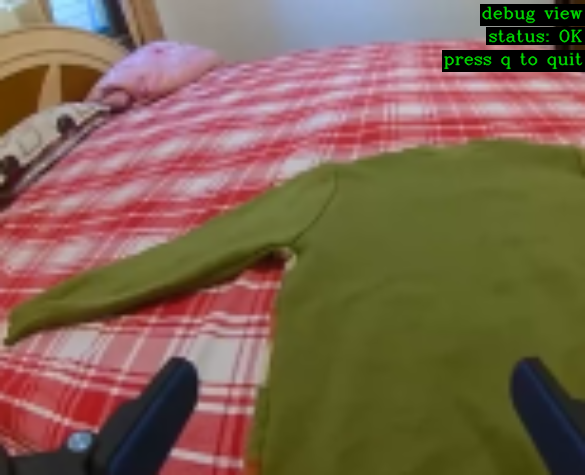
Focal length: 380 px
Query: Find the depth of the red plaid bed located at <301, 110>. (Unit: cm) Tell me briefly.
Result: 72.0cm from the camera.
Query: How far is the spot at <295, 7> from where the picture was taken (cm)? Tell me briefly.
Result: Its depth is about 198.5cm.
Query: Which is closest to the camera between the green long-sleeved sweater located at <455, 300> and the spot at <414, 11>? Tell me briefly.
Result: I'd say the green long-sleeved sweater located at <455, 300>.
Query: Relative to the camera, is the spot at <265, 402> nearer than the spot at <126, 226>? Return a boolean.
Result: True
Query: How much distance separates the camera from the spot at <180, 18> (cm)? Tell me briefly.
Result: Depth: 211.1cm.
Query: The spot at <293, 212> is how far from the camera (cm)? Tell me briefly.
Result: 39.8cm.
